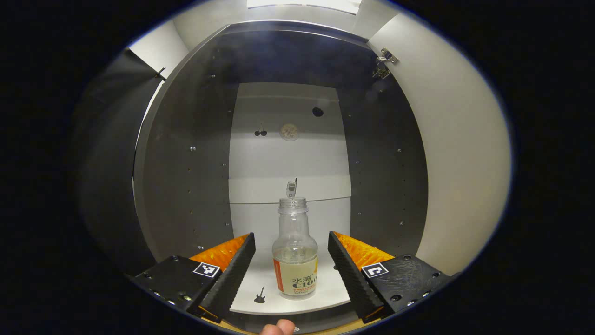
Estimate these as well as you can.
Determine the distance from pixel (304, 107) to the bottle seen at (294, 253).
41.5 centimeters

Please report the distance between the lens and the bottle seen at (294, 253).
14.5 centimeters

What depth does the camera see the cabinet seen at (185, 186) at?
15.3 centimeters

Ranking pixel (242, 200) and pixel (381, 210) by distance from the camera, which comes out farther?
Pixel (242, 200)

Tell me how far it is between pixel (381, 210) and pixel (346, 120).
29.7 centimeters

Give me the depth of pixel (346, 120).
40.2 centimeters

